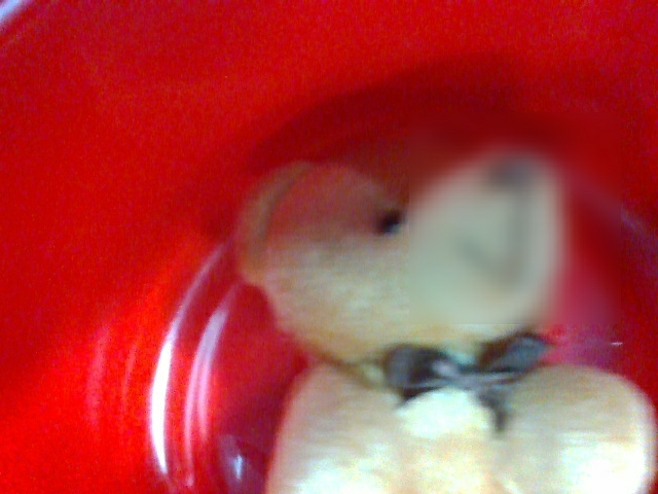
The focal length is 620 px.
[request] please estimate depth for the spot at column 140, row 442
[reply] Approximately 15 cm.
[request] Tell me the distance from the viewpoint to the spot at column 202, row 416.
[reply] Approximately 15 cm.
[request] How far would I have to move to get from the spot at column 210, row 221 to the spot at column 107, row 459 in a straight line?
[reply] Approximately 6 cm.
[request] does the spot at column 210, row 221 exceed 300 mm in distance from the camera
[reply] No.
